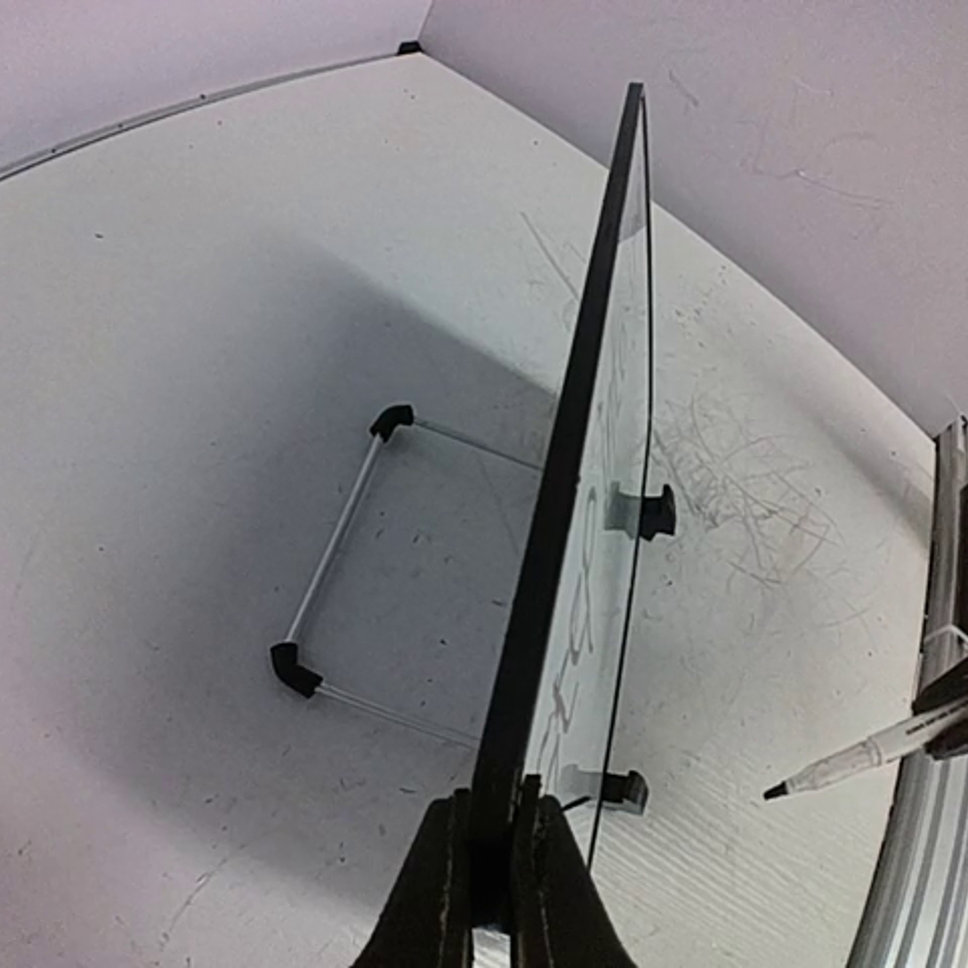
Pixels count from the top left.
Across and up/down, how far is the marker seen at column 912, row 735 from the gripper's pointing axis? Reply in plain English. To center the marker seen at column 912, row 735 on the tool axis, the gripper moves 117mm to the right and 50mm down.
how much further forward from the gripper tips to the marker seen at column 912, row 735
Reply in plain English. Still 52mm.
